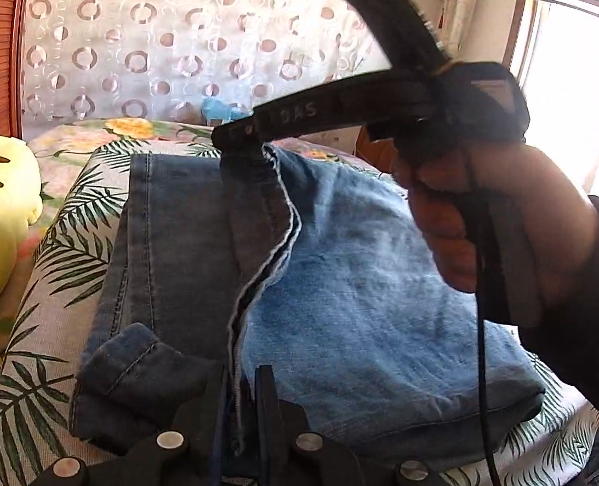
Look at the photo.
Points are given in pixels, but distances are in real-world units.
Prompt: Tell me how far it is between point (122, 325) and point (421, 369).
Response: ~16.0 cm.

Prompt: How far off is point (327, 154) from whoever took this picture?
Response: ~152.7 cm.

Prompt: Along the viewing direction, how far away is point (318, 180)?
Response: ~25.8 cm.

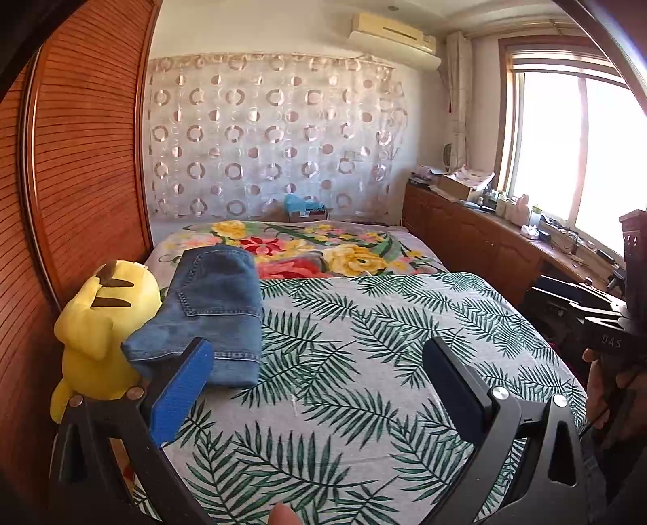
Prompt: Tell me how far it is between point (197, 166) and point (442, 167).
Response: ~223.8 cm.

Prompt: How far off is point (303, 92) from whoever took this picture?
Response: ~158.8 cm.

Prompt: Along the viewing direction, how far away is point (502, 211)?
Response: ~146.0 cm.

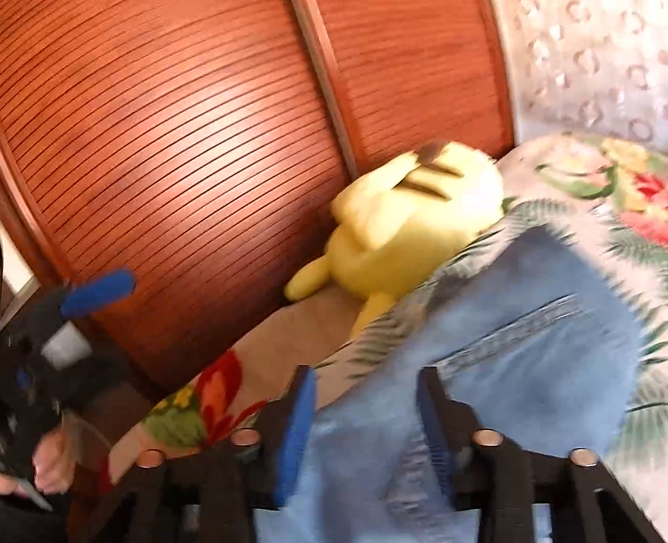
Prompt: Tell me how far it is between point (416, 34) and point (317, 151).
Response: ~43.5 cm.

Prompt: How far off is point (469, 24) from whoever took this picture?
Response: ~75.7 cm.

Prompt: Along the viewing direction, how far away is point (409, 98)?
Response: ~75.7 cm.

